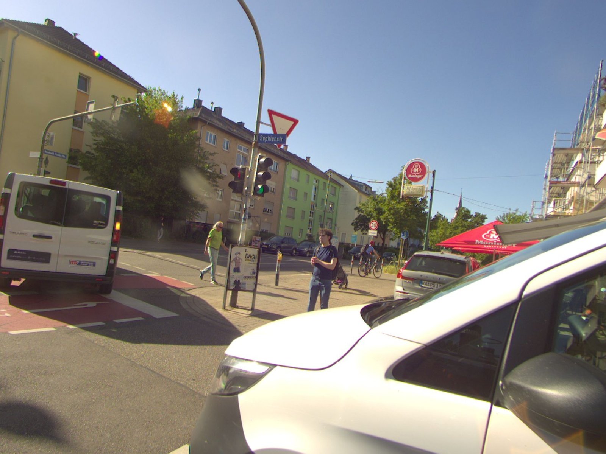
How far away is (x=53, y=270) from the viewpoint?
586 cm

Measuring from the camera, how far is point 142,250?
59.7ft

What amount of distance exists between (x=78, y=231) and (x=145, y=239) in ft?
67.3

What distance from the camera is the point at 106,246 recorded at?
623 cm

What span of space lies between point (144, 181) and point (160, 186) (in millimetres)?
7294

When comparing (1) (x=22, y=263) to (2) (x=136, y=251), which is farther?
(2) (x=136, y=251)

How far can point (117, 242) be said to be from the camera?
21.1 ft

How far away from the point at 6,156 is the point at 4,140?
0.94 metres

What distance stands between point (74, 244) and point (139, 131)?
67.5ft

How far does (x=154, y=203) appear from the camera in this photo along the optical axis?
2472 centimetres

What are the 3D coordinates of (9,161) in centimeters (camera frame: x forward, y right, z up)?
(2381, -1954, 417)

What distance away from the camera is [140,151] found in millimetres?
24549

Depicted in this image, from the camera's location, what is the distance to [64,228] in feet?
19.4

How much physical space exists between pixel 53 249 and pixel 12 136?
960 inches

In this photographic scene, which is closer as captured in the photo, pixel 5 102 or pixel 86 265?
pixel 86 265

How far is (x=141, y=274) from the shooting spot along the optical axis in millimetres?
10096

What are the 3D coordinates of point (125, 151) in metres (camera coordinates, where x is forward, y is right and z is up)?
(23.07, -11.28, 4.59)

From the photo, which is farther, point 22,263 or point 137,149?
point 137,149

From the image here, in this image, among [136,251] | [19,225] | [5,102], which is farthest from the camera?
[5,102]

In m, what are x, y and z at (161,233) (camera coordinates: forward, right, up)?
(24.81, -9.75, -0.45)

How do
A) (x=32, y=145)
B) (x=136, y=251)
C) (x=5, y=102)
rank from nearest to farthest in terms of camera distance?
(x=136, y=251)
(x=5, y=102)
(x=32, y=145)

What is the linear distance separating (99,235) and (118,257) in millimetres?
492

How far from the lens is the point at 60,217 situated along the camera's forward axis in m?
5.87
